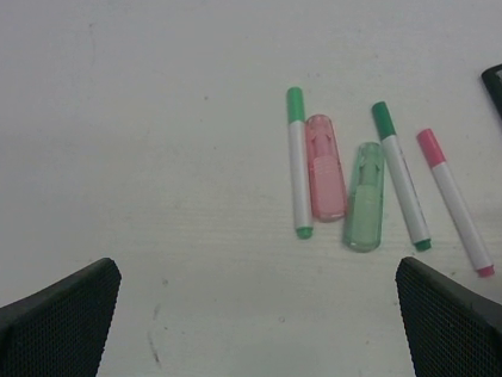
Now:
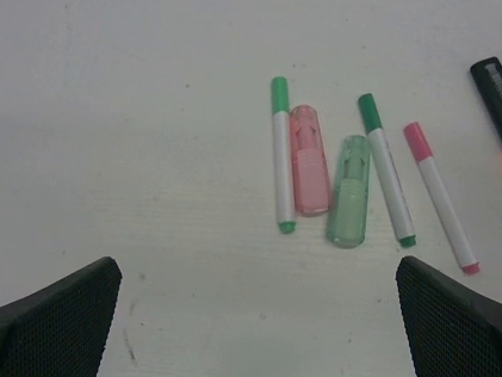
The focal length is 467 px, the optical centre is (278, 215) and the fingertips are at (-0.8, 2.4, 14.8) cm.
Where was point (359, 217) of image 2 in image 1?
[375, 221]
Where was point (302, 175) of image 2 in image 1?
[318, 182]
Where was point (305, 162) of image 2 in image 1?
[321, 170]
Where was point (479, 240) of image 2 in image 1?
[494, 243]
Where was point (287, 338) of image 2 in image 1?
[306, 340]
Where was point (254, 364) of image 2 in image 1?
[274, 366]
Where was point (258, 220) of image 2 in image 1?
[276, 226]
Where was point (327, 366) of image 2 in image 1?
[345, 368]
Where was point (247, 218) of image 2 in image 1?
[265, 225]
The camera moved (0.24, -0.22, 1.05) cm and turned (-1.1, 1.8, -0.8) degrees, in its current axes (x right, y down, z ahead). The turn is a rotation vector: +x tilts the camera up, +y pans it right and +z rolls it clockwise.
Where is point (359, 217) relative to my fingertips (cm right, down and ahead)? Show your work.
Match in image 1: (375, 221)
Lens distortion: small
Corrected for the turn = (375, 221) rotated by (1.1, -1.8, 0.8) degrees = (360, 213)
Parallax in y = 213 − 217 = -4 px, too small to triangulate
Depth ≈ 34.3 cm
Right of the camera = (x − centre x) × depth ÷ focal length = (359 − 278) × 34.3 ÷ 467 = 5.9 cm
Down from the camera = (y − centre y) × depth ÷ focal length = (217 − 215) × 34.3 ÷ 467 = 0.1 cm
Offset = (right, down, depth) − fingertips = (5.9, 0.1, 34.3) − (-0.8, 2.4, 14.8) = (6.7, -2.3, 19.5) cm
Is that point where the fingertips would close? no
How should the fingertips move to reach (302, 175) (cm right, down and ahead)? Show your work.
Match in image 1: (318, 182)
Lens distortion: small
Corrected for the turn = (318, 182) rotated by (1.1, -1.8, 0.8) degrees = (304, 174)
Parallax in x = 304 − 302 = 2 px, too small to triangulate
Depth ≈ 34.6 cm
Right of the camera = (x − centre x) × depth ÷ focal length = (302 − 278) × 34.6 ÷ 467 = 1.8 cm
Down from the camera = (y − centre y) × depth ÷ focal length = (175 − 215) × 34.6 ÷ 467 = -3.0 cm
Offset = (right, down, depth) − fingertips = (1.8, -3.0, 34.6) − (-0.8, 2.4, 14.8) = (2.6, -5.4, 19.8) cm
Is that point where the fingertips would close? no
